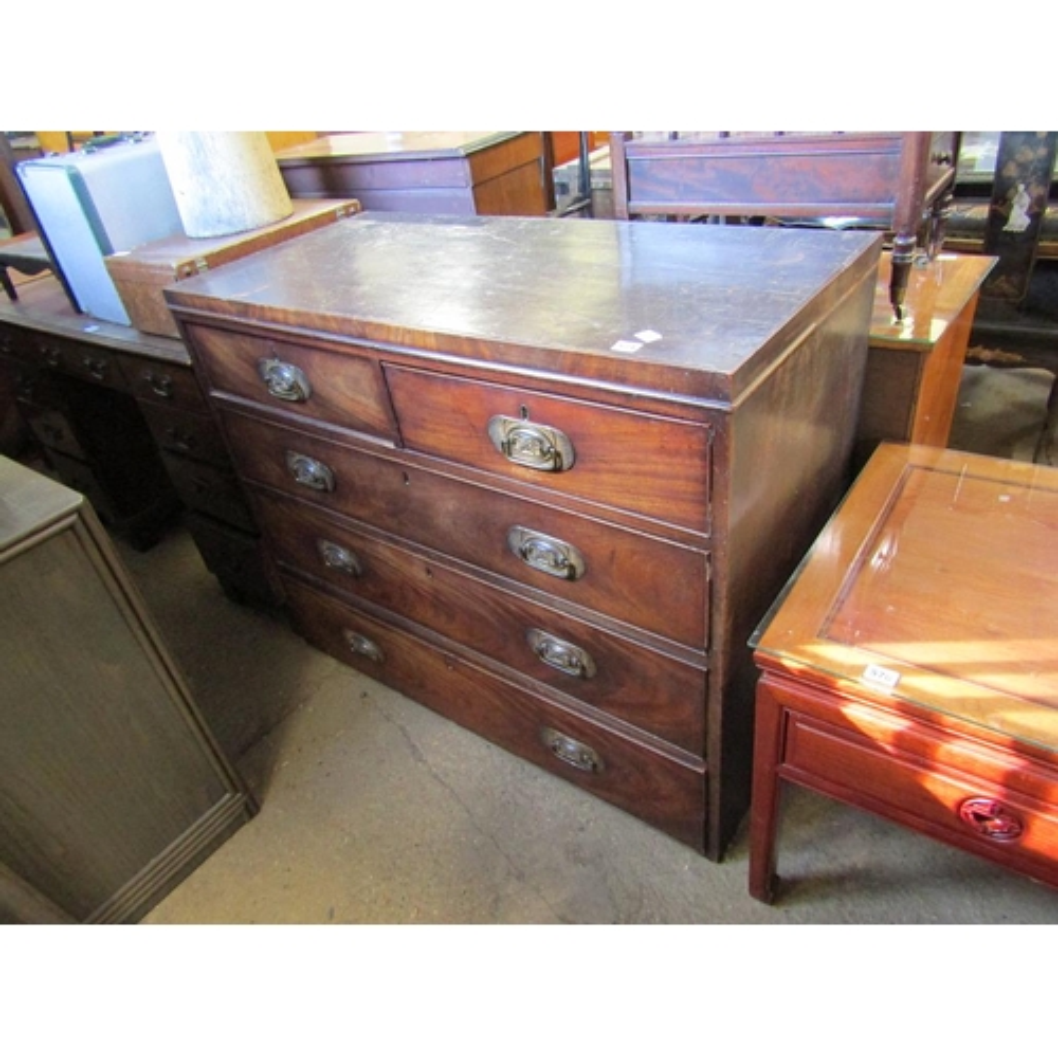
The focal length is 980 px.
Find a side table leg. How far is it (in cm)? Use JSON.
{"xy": [764, 796], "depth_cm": 147.1}
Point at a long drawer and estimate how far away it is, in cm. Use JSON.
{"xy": [487, 530], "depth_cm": 158.4}
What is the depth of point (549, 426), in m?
1.362
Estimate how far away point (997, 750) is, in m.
1.185
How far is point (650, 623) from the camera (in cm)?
146.2
